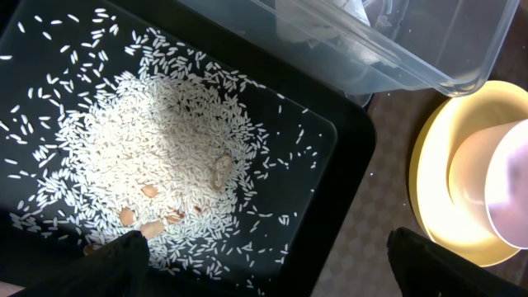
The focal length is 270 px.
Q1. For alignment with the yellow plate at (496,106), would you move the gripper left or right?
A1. right

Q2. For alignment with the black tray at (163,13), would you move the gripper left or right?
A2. left

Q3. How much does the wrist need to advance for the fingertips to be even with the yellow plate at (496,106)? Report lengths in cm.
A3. approx. 19.6 centimetres

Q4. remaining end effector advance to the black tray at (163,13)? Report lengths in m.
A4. approx. 0.133 metres

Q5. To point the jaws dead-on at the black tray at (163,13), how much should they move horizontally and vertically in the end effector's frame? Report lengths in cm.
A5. left: 6.9 centimetres; up: 7.5 centimetres

